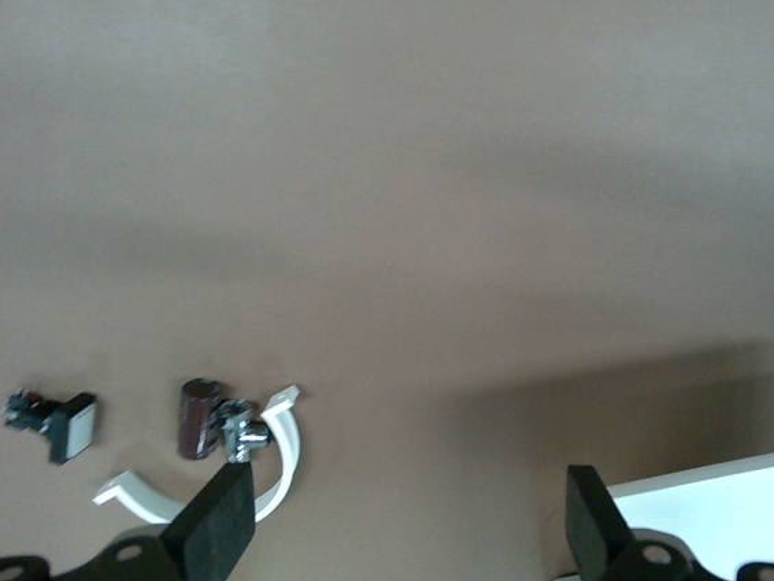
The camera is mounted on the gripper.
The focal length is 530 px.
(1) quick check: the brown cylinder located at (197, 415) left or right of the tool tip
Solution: left
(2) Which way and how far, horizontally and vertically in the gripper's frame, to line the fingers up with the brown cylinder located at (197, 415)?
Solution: 18.3 centimetres left; 5.6 centimetres down
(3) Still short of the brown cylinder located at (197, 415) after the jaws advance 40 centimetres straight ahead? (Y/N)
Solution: N
